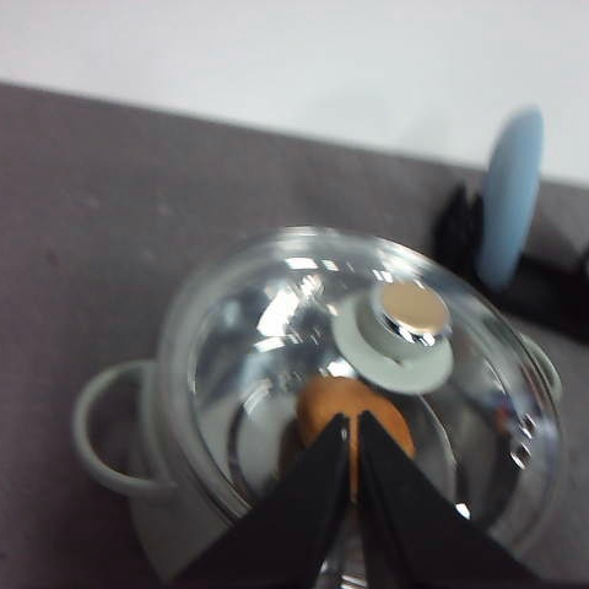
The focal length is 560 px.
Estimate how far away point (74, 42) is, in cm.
64.3
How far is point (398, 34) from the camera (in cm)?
72.6
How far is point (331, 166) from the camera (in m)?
0.77
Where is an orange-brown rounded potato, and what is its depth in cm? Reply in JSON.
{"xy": [327, 395], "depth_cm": 35.9}
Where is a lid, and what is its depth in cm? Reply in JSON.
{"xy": [308, 301], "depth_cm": 41.2}
